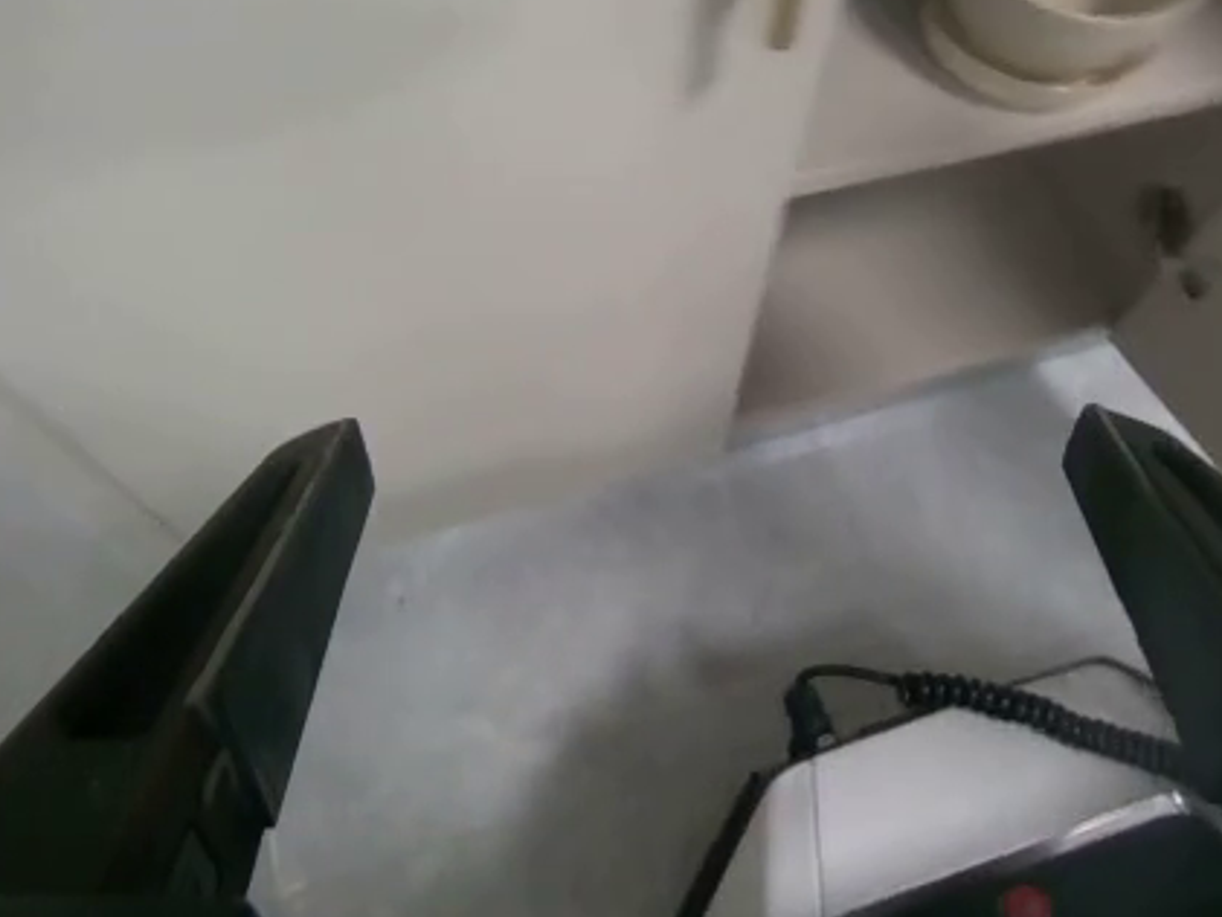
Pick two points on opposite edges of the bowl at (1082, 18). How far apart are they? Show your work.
Actual size ~ 12.9 cm
Opposite edges: (956, 18), (1185, 18)
Size in pixels = 1185 - 956 = 229 px
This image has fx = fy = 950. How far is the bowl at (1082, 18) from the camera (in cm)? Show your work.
Distance from the camera = focal length * actual size / size in pixels = 950 * 12.9 / 229 = 53.5 cm
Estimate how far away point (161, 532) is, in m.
0.599
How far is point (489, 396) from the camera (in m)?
0.598
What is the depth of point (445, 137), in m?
0.391
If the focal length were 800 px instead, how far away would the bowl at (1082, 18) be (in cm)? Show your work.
Distance from the camera = focal length * actual size / size in pixels = 800 * 12.9 / 229 = 45.1 cm
